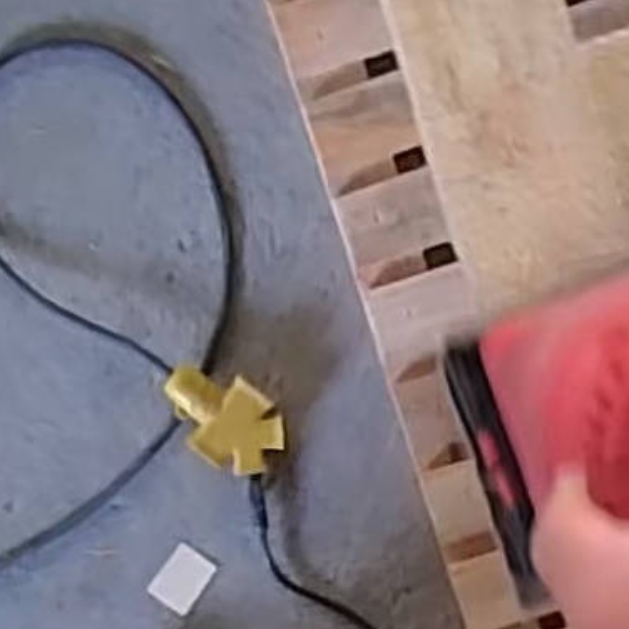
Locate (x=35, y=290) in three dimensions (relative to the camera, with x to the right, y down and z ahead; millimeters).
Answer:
(-236, -20, 974)

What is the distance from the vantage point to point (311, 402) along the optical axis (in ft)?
3.220

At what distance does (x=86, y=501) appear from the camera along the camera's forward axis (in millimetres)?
978

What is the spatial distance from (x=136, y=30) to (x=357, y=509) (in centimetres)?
43.6

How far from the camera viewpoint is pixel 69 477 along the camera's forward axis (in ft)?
3.206

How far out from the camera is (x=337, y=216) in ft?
3.180

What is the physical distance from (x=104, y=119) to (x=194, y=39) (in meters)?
0.100

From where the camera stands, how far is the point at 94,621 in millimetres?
981

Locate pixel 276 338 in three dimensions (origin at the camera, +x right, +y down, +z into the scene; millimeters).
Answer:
(-33, 21, 976)

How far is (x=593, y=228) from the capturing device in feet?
1.421

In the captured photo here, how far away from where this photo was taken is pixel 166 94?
0.965m

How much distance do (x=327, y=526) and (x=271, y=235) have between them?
251 mm

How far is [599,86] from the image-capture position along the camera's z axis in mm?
440

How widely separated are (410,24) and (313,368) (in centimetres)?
57.1

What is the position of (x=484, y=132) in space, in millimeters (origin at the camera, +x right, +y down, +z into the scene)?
(60, -64, 432)

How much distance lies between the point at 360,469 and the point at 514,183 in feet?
1.915

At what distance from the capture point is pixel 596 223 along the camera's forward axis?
1.421 ft

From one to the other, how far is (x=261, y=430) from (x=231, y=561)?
0.401 ft
